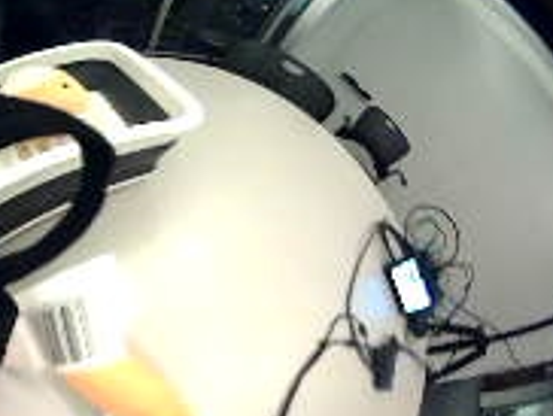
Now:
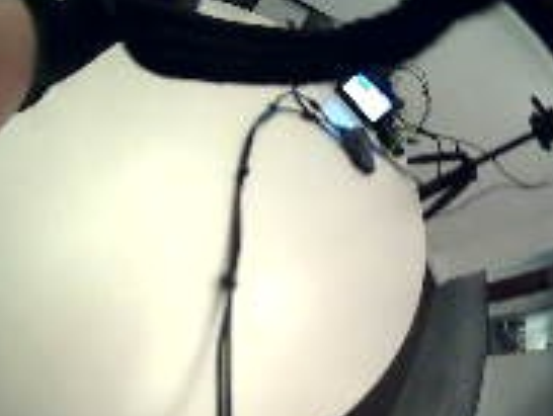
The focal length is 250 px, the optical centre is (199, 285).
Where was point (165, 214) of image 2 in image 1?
out of view
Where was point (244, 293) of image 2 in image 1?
out of view
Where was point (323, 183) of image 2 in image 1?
out of view
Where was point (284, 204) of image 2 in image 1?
out of view
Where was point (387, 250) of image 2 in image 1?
out of view
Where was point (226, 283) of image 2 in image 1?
out of view
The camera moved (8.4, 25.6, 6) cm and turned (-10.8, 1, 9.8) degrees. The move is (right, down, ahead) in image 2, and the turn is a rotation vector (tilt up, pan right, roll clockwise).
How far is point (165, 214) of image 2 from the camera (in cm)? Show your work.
In image 1: out of view, so can't triangulate
Depth by eye ≈ 21.3 cm
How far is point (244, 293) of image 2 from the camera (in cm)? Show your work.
In image 1: out of view, so can't triangulate
Depth by eye ≈ 21.7 cm
